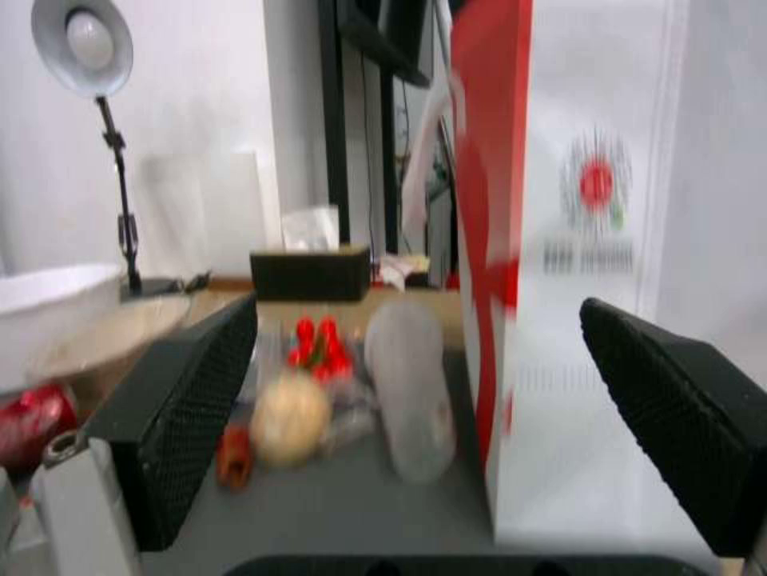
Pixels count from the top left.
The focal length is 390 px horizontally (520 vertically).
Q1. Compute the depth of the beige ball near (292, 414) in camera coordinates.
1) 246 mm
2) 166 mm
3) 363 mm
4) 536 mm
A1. 3

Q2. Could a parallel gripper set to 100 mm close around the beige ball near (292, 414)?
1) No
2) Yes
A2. 2

